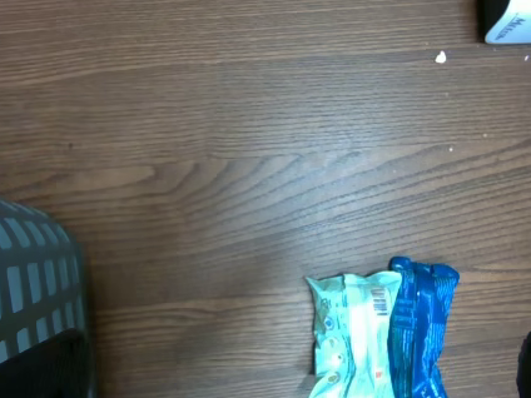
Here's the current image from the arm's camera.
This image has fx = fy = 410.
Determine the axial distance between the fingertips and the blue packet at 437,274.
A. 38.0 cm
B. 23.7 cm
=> B
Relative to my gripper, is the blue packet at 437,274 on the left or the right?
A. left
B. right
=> B
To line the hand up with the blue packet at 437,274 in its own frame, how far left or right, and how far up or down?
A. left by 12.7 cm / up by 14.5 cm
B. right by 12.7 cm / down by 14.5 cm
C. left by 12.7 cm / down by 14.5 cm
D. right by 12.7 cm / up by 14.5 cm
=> B
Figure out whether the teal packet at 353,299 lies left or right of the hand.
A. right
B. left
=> A
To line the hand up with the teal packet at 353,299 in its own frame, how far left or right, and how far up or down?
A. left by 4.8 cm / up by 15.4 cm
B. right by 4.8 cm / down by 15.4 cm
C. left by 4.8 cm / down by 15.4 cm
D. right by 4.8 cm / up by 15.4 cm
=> B
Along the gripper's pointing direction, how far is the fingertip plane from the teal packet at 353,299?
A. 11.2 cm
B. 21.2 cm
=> B
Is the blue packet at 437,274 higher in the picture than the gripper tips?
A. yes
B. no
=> A
